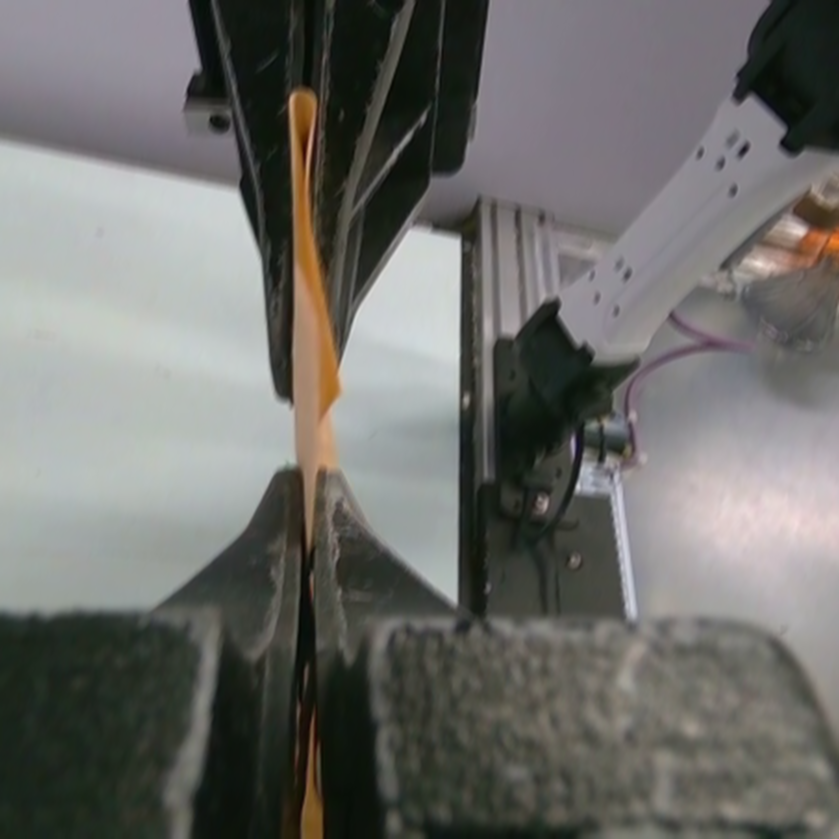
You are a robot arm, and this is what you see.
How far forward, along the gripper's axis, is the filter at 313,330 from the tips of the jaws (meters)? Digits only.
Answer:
0.013
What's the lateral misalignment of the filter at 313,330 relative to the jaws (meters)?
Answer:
right: 0.001
